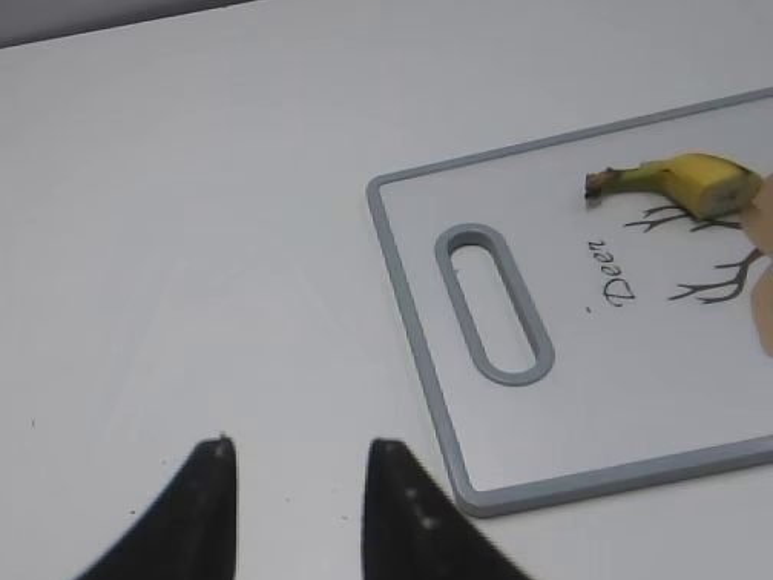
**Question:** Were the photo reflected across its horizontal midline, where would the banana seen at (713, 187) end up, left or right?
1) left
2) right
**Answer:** 2

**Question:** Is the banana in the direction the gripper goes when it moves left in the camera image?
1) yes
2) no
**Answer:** 2

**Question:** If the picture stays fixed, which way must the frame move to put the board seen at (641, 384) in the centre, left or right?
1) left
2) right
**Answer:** 2

